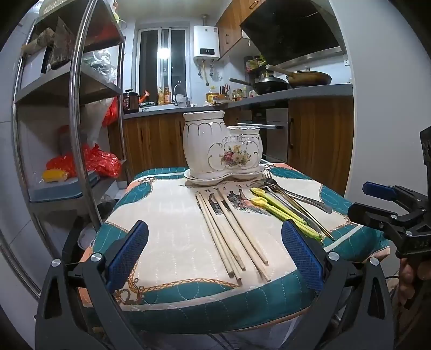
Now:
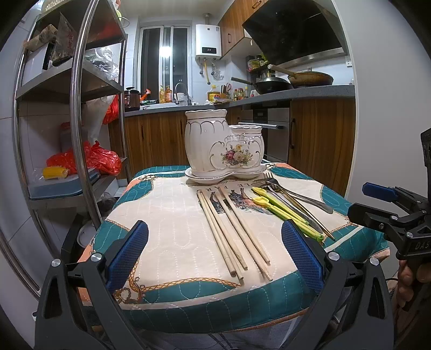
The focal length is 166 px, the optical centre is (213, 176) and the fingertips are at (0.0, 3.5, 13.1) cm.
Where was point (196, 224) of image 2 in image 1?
[195, 226]
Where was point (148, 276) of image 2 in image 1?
[147, 277]
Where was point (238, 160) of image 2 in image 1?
[237, 161]
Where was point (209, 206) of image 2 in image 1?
[208, 207]
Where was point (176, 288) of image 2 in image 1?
[175, 289]
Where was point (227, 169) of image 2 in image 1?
[225, 170]
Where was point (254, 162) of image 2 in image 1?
[252, 162]
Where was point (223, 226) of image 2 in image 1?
[221, 227]
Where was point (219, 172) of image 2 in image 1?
[217, 173]
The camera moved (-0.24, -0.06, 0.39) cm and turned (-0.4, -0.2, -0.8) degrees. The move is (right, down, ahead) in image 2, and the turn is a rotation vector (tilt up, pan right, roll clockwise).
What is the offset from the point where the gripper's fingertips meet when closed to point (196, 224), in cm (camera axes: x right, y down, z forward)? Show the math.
In image 1: (195, 226)
Lens distortion: small
Corrected for the turn = (195, 226) rotated by (0.4, 0.2, 0.8) degrees = (195, 224)
Shift in x = 195 − 196 = -1 px, too small to triangulate
Depth by eye ≈ 21.5 cm
Right of the camera ≈ -2.2 cm
Down from the camera ≈ 6.5 cm
From the fingertips = (right, down, depth) − fingertips = (-2.2, 6.5, 21.5) − (0.0, 3.5, 13.1) = (-2.2, 3.0, 8.4) cm
Between the fingers? no
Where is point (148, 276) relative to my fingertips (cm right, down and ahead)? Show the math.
In image 1: (147, 277)
Lens distortion: too large to triangulate
Depth by eye ≈ 13.0 cm
Right of the camera ≈ -6.3 cm
Down from the camera ≈ 9.6 cm
From the fingertips = (right, down, depth) − fingertips = (-6.3, 9.6, 13.0) − (0.0, 3.5, 13.1) = (-6.3, 6.1, -0.1) cm
Between the fingers? no
